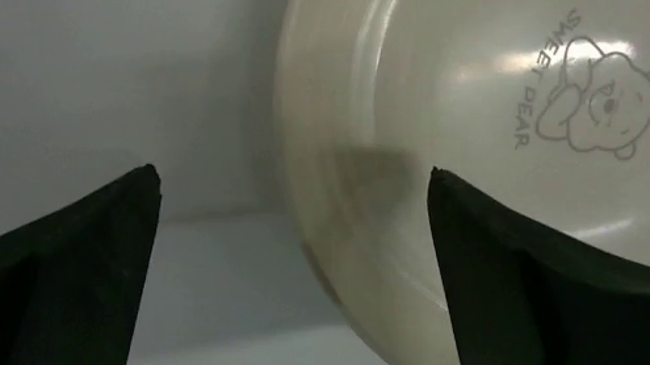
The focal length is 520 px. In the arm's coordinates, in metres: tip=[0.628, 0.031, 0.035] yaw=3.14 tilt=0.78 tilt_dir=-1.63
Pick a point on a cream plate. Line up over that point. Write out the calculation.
Cream plate: at (524, 63)
Where the gripper would land: (295, 180)
Offset right in the picture ≈ 0.069 m
Offset up in the picture ≈ 0.033 m
Picture right, in the arm's axes = (cos(yaw), sin(yaw)) = (cos(3.14), sin(3.14)) = (-1.000, 0.002)
Picture up, in the arm's axes = (-sin(yaw), cos(yaw)) = (-0.002, -1.000)
Move = offset right × picture right + offset up × picture up = 0.069 × (-1.000, 0.002) + 0.033 × (-0.002, -1.000) = (-0.069, -0.033) m
Goal = tip + move = (0.628, 0.031) + (-0.069, -0.033) = (0.559, -0.002) m
Length of the move = √((-0.069)² + (-0.033)²) = 0.076 m
Lined up already (within 0.02 m)? 0.076 ≥ 0.02, so no
